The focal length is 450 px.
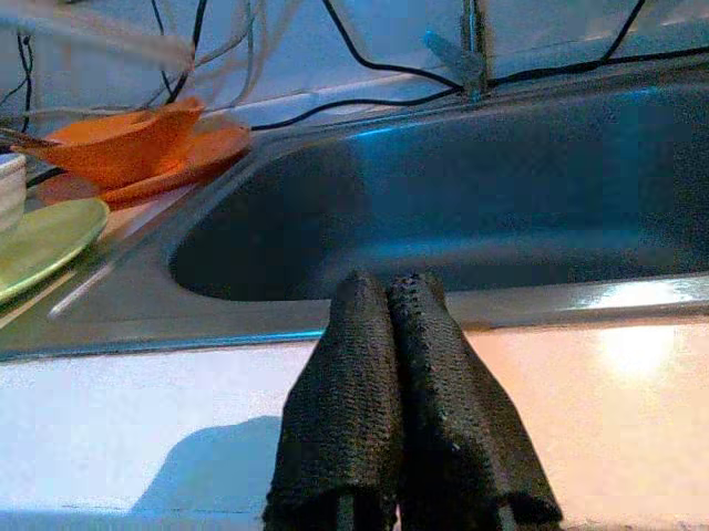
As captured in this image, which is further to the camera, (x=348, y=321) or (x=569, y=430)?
(x=569, y=430)

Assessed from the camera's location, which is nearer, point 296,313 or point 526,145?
point 296,313

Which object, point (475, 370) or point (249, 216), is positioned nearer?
point (475, 370)

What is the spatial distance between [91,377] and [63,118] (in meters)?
0.605

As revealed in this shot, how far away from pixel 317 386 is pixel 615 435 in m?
0.079

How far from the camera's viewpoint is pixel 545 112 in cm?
44.0

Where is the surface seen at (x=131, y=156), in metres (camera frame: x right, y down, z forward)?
(-0.216, -0.097, 0.419)

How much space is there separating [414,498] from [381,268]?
450 mm

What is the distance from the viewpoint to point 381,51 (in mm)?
523

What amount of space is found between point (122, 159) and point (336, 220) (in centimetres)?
22.4

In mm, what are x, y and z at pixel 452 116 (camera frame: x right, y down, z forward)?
(102, -150, 468)

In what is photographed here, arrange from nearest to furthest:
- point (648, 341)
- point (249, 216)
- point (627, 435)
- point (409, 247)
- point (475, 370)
point (475, 370)
point (627, 435)
point (648, 341)
point (249, 216)
point (409, 247)

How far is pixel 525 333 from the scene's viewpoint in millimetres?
137

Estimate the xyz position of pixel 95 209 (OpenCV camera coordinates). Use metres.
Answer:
(-0.200, -0.037, 0.334)

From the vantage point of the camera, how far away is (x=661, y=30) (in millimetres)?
471

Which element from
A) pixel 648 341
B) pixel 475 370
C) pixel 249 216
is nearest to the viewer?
pixel 475 370

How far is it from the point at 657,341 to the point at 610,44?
484 millimetres

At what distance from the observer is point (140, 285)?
0.229 m

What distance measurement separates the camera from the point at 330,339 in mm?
72

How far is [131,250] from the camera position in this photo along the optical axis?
0.913 ft

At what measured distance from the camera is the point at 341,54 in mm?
535

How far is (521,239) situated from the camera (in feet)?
1.600

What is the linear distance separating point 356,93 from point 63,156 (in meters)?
0.327
